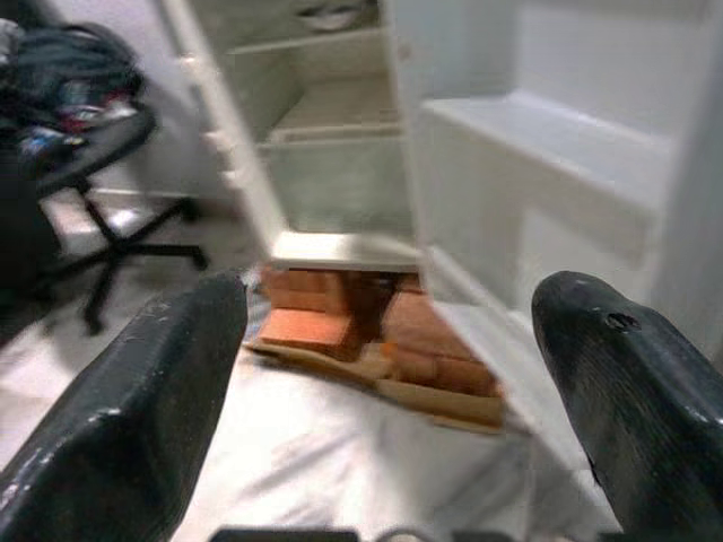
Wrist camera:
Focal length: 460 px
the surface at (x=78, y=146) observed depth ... 1.06m
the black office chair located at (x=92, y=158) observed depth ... 1.06m
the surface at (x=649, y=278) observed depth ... 0.32m
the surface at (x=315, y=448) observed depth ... 0.89m
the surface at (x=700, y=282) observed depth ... 0.31m
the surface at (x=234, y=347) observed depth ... 0.10m
